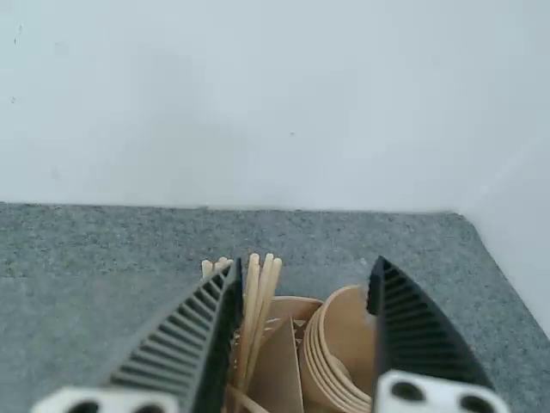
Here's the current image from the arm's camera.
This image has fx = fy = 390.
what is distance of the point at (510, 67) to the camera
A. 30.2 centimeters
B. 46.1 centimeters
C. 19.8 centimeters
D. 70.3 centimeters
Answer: B
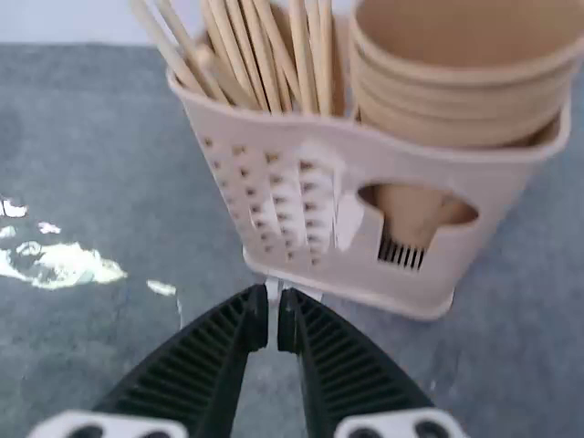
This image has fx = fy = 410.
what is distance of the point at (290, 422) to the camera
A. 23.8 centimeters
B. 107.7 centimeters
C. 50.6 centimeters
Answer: A
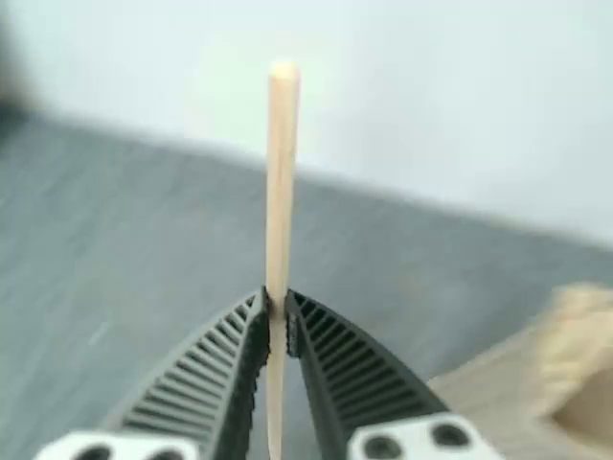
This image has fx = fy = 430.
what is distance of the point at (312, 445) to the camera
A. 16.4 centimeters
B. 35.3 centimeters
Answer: B
